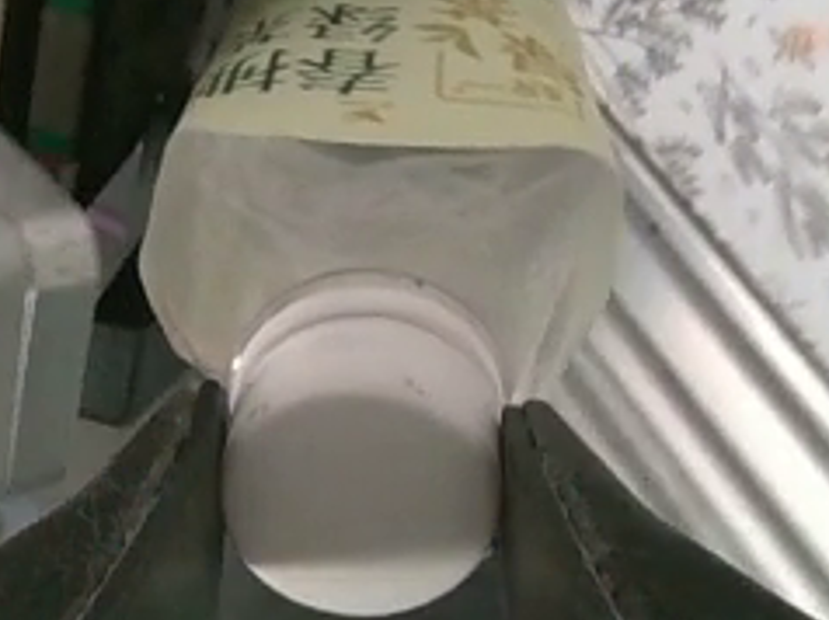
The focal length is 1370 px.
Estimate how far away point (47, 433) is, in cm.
17.1
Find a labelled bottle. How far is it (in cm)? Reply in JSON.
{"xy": [391, 123], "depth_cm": 17.6}
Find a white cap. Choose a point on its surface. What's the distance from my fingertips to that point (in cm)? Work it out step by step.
Where the fingertips would meet: pixel (363, 415), depth ~ 14.9 cm
White cap: pixel (367, 496), depth ~ 10.9 cm
Forward = object depth - fingertip depth = 10.9 - 14.9 = -4.0 cm
Right of the fingertips ~ 0.1 cm
Down from the fingertips ~ 0.1 cm
Straight-line distance = sqrt(forward**2 + right**2 + down**2) = sqrt((-4.0)**2 + 0.1**2 + 0.1**2) = 4.0 cm
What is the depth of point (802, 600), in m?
0.414
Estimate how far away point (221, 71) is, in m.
0.202
